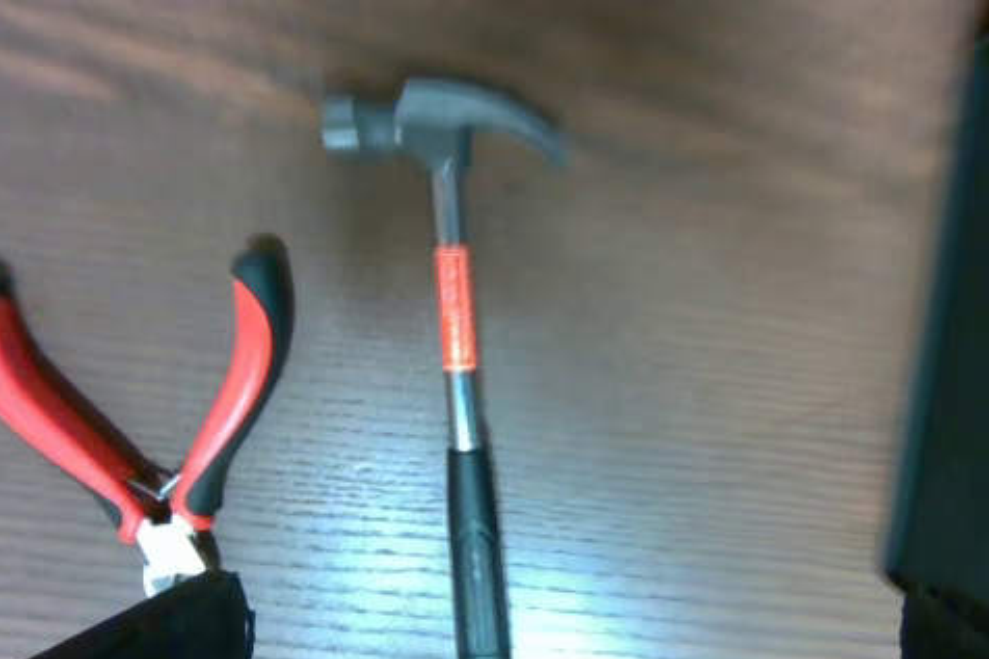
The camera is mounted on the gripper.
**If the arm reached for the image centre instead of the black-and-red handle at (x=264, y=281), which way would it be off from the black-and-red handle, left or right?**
right

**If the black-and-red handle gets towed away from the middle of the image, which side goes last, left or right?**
right

